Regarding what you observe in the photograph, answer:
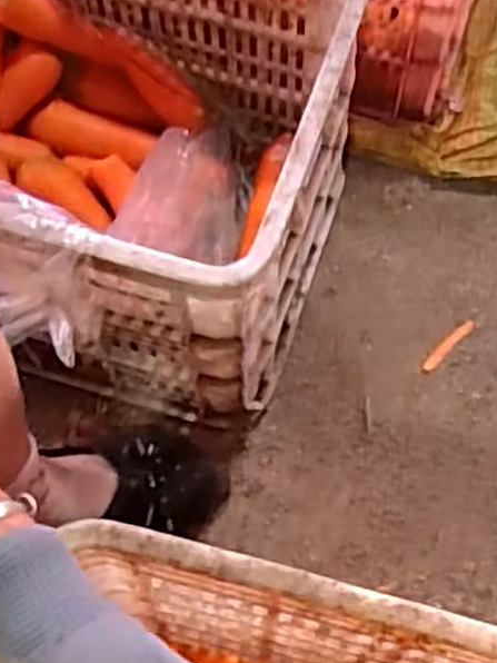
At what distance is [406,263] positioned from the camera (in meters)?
0.878

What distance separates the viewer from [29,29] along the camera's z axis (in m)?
0.827

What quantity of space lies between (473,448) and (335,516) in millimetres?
148

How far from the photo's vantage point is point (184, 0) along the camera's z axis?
0.791m

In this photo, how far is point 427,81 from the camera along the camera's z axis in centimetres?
90.3

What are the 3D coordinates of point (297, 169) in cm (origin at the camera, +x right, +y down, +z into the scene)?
(3.6, -11.7, 59.6)

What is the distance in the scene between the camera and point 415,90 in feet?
3.018

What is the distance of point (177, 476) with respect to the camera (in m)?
0.752

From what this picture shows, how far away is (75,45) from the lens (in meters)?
0.832

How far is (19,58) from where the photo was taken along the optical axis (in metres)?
0.817

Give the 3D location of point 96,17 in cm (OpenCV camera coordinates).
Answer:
(-14.8, -31.0, 82.7)

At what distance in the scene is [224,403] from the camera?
0.780m

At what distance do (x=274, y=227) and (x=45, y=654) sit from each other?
0.355m

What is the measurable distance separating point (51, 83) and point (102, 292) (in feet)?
1.107

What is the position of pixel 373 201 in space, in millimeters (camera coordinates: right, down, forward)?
(140, -146, 921)

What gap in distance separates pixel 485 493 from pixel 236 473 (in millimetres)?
233
